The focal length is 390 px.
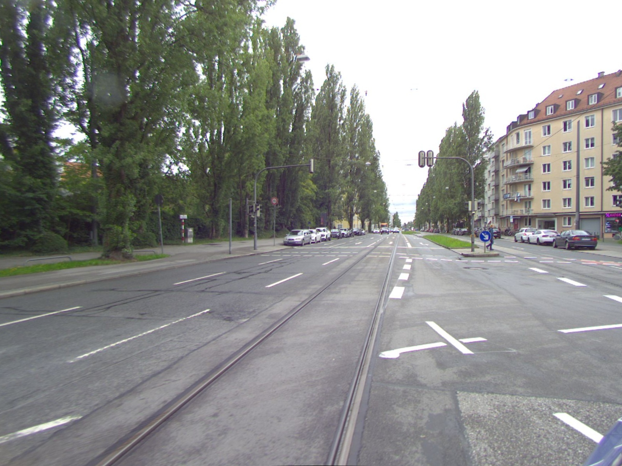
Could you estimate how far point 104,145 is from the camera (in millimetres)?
16083

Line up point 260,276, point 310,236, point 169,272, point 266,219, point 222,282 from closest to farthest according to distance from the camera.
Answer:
point 222,282 → point 260,276 → point 169,272 → point 310,236 → point 266,219

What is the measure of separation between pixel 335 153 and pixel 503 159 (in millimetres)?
41146

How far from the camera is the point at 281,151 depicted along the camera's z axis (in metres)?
48.1

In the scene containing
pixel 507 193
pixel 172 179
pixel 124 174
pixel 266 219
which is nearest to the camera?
pixel 124 174

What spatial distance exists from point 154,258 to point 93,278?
20.8ft

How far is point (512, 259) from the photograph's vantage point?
16.6 meters

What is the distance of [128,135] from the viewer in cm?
1653

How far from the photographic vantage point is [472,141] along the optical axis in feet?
231

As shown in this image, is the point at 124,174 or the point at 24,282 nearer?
the point at 24,282

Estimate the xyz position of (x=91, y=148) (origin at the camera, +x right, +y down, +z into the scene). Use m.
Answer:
(-9.02, -3.36, 16.06)

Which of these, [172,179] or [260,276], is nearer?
[260,276]

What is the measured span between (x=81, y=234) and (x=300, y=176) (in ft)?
134

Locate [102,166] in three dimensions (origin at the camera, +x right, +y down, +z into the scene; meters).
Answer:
(-8.11, -2.48, 15.21)

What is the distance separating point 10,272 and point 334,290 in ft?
36.7

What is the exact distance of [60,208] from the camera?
21460mm

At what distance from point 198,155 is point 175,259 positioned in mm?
19166

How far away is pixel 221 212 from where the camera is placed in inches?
1600

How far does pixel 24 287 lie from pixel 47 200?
1166cm

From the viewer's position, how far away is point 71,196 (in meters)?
24.0

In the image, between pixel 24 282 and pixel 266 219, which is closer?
pixel 24 282

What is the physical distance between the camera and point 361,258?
1758cm

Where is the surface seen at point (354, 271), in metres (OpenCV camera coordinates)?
(1.43, 1.21, 12.70)
